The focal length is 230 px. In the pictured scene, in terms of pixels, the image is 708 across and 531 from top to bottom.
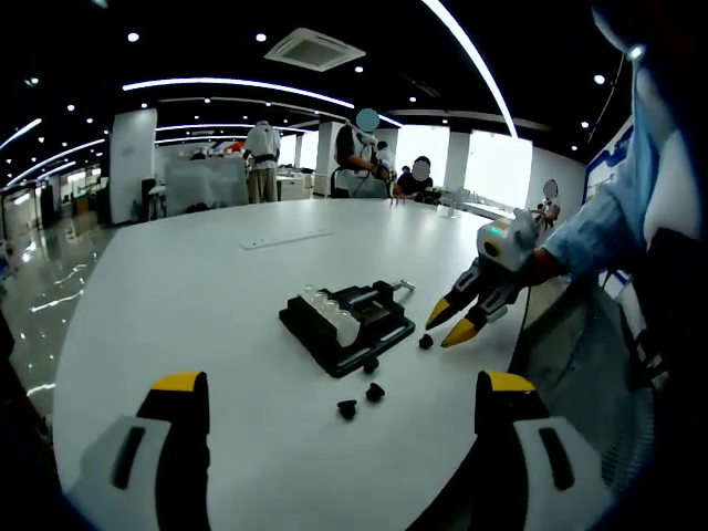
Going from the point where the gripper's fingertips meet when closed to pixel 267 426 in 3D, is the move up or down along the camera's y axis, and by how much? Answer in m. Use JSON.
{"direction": "down", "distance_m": 0.088}

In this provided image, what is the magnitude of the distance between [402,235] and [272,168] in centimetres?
256.5

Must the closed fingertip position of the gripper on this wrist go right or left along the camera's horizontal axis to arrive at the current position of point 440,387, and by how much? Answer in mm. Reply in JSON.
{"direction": "right", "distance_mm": 101}

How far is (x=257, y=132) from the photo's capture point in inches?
95.11

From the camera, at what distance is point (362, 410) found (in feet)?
0.66

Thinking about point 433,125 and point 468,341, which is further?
point 433,125

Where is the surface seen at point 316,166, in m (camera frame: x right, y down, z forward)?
(-0.899, -2.785, 5.840)

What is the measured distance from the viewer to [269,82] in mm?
2942

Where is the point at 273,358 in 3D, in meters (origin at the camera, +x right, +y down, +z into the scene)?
(-0.090, 0.106, 0.251)

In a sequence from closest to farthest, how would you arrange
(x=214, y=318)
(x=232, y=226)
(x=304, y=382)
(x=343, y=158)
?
1. (x=304, y=382)
2. (x=214, y=318)
3. (x=232, y=226)
4. (x=343, y=158)

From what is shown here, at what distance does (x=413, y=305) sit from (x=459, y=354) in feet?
0.41

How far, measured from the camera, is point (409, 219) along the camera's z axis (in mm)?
1086

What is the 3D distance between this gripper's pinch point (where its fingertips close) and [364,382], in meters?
0.14

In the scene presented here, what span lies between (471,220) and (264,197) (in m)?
2.57

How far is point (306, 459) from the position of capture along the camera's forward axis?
147 mm

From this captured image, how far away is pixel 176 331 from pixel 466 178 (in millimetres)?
5736

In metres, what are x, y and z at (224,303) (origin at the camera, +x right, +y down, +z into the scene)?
(-0.203, 0.055, 0.333)

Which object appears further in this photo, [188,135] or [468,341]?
[188,135]

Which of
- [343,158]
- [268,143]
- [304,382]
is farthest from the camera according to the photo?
[268,143]

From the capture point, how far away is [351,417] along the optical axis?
0.19 meters

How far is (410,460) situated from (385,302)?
225mm

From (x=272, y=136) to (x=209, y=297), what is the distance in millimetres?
2904

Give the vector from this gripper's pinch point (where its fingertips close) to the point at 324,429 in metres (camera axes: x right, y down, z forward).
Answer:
(-0.027, 0.090, 0.062)

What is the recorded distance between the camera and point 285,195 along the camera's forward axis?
11.708 feet

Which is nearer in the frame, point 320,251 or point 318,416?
point 318,416

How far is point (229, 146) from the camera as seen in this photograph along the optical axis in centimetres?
521.4

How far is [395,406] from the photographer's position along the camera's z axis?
20.6 centimetres
